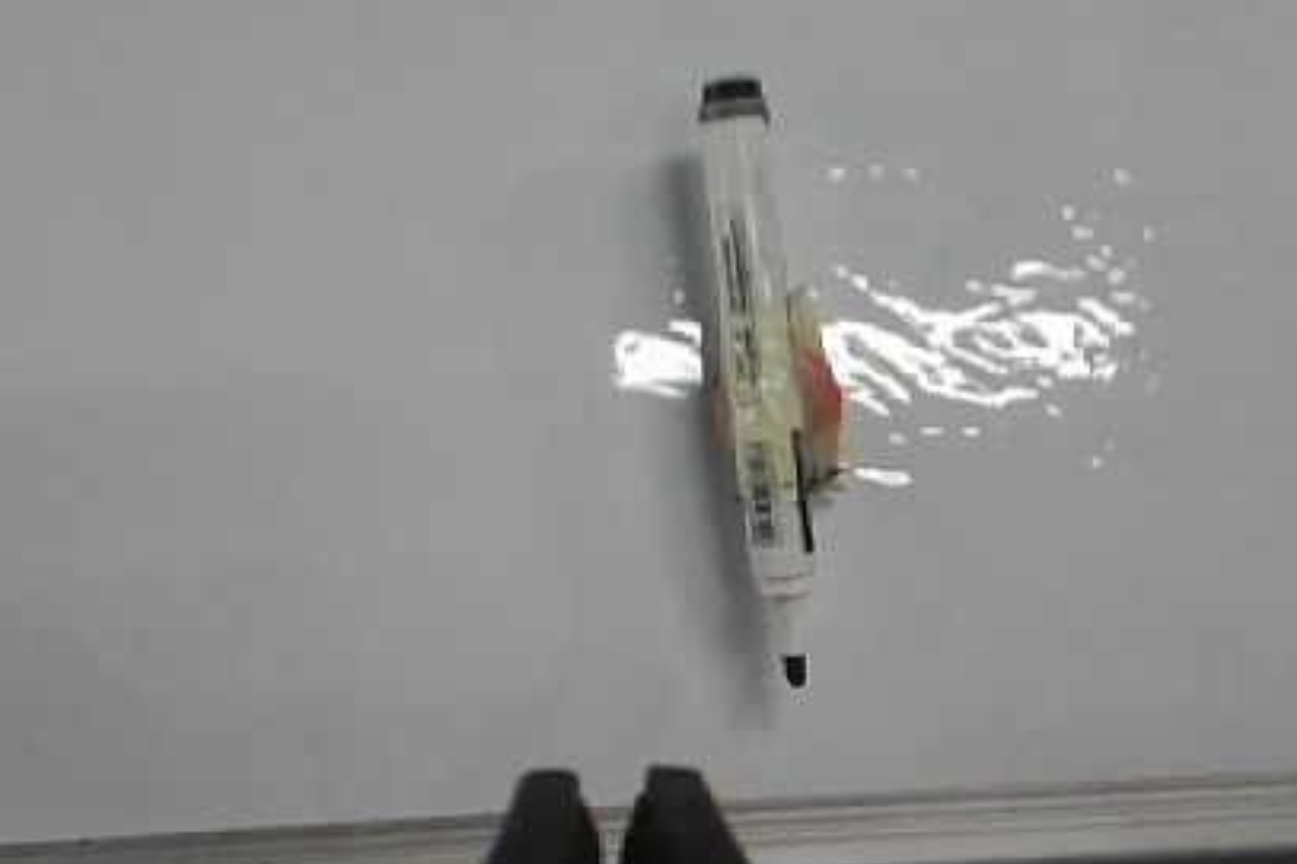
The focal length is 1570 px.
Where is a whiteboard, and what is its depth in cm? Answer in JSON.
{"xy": [144, 247], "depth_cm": 35.7}
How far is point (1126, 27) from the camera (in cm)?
37.0
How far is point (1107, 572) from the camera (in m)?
0.37
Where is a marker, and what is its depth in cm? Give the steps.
Pixel: (753, 339)
Edge pixels: (723, 81), (795, 683)
Size in pixels = √((795 − 723)² + (683 − 81)²) = 606 px
True size ≈ 13.3 cm
Distance = focal length × true size / size in pixels = 1570 × 13.3 / 606 = 34.5 cm
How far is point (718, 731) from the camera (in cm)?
36.5
